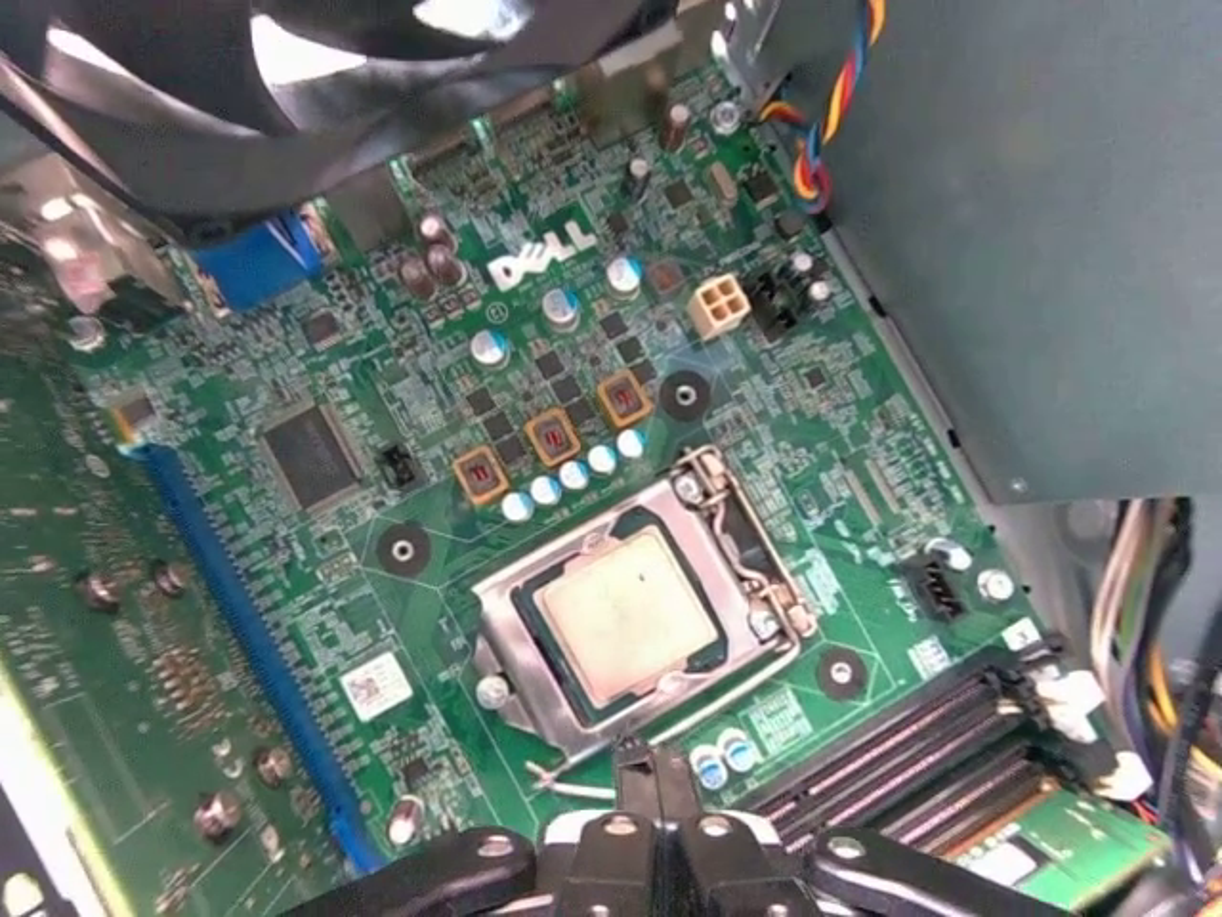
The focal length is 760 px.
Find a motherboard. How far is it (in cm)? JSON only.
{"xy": [583, 469], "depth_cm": 17.4}
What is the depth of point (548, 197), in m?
0.18
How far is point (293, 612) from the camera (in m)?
0.17
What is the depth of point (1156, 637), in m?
0.17
